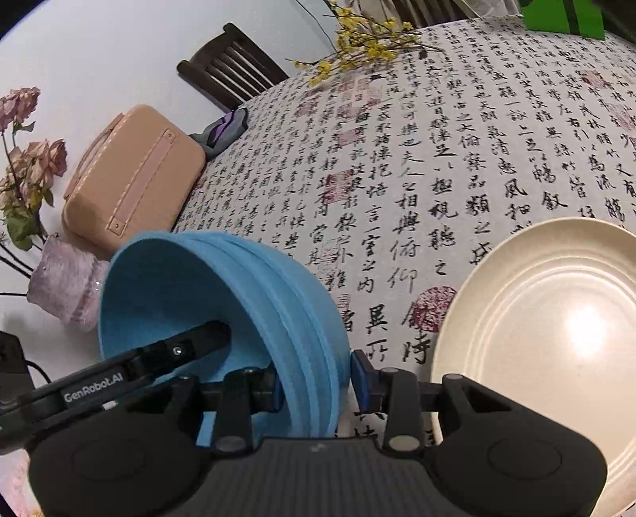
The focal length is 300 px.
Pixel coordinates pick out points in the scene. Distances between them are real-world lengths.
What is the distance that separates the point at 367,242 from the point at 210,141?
1.869ft

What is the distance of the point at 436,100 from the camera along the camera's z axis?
0.321 metres

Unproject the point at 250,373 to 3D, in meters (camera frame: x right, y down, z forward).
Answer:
(-0.025, 0.031, 0.101)

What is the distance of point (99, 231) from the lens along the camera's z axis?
0.440 meters

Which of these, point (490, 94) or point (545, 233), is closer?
point (545, 233)

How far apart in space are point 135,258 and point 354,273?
0.197 meters

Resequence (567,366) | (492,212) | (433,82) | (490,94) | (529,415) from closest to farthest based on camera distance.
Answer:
(529,415)
(567,366)
(492,212)
(490,94)
(433,82)

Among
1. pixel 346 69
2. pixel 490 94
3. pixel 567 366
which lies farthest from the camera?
pixel 346 69

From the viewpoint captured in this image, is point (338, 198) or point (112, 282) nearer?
point (112, 282)

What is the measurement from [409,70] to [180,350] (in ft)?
1.708

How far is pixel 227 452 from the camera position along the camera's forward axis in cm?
5.4

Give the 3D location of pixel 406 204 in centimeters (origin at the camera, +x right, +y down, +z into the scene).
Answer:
(8.8, -8.4, 28.4)

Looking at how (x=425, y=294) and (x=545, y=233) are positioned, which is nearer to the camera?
(x=545, y=233)

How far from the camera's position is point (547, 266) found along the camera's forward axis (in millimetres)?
163

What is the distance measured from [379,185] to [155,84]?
827 millimetres

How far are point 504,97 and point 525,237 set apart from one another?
0.818ft

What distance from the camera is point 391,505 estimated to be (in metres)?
0.039

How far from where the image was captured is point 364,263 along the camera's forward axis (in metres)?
0.284

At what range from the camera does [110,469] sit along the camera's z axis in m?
0.039

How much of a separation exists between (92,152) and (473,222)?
66.4 centimetres

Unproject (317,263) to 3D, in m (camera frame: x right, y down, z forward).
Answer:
(-0.002, -0.025, 0.317)

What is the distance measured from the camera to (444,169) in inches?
10.83

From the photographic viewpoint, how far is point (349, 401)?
235 mm
